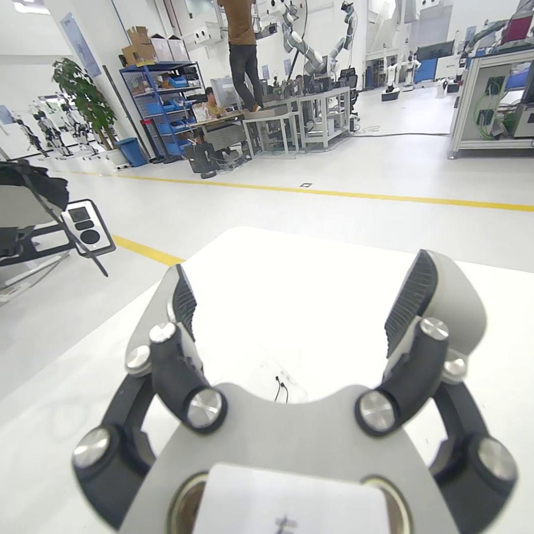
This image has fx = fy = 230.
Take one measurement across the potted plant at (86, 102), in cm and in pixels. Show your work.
Actual size ≈ 53.1 cm
Edges: (78, 110), (100, 92)
Size in pixels = √((100 − 78)² + (110 − 92)²) = 28 px
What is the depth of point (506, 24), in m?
2.15
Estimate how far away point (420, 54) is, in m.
5.36
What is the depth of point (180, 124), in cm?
431.1
